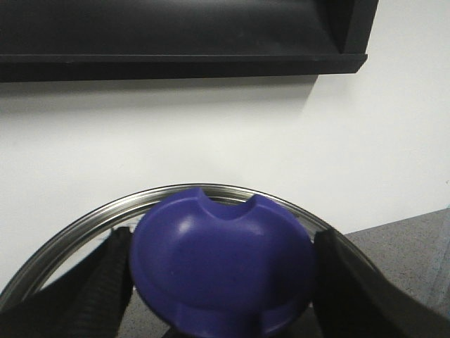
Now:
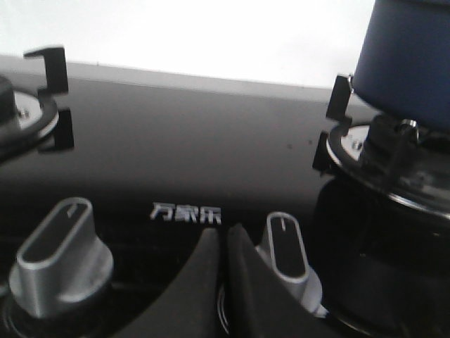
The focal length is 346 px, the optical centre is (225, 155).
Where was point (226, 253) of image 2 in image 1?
on the gripper
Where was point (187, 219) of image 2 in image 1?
out of view
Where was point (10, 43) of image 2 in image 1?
out of view
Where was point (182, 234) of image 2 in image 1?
out of view
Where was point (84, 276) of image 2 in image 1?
out of view
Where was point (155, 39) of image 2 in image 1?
out of view
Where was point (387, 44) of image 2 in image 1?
out of view
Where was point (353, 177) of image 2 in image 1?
out of view
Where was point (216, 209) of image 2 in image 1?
out of view
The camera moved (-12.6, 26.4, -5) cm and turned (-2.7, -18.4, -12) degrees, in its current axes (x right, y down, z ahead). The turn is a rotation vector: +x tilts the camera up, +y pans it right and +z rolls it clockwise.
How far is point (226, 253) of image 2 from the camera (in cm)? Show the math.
Same point in image 1: it moves with the camera, so can't triangulate
Estimated depth ≈ 10.3 cm
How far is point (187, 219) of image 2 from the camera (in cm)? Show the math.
Same point in image 1: out of view, so can't triangulate
Estimated depth ≈ 22.9 cm
